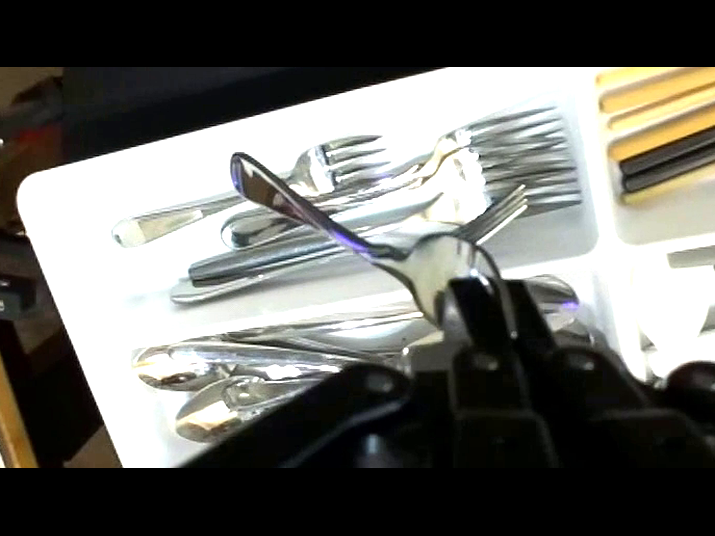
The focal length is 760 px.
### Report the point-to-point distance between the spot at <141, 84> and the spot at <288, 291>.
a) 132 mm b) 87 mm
a) 132 mm

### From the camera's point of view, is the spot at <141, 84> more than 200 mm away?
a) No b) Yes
b) Yes

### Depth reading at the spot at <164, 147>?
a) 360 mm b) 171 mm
a) 360 mm

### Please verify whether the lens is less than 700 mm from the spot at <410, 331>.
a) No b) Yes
b) Yes

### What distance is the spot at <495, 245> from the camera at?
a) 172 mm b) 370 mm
b) 370 mm

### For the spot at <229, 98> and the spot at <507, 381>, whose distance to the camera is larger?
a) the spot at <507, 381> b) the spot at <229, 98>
b) the spot at <229, 98>

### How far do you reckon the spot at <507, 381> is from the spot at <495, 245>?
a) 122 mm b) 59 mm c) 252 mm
c) 252 mm

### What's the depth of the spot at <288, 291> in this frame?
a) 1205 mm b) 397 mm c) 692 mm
b) 397 mm

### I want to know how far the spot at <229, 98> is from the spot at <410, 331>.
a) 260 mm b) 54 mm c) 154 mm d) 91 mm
c) 154 mm

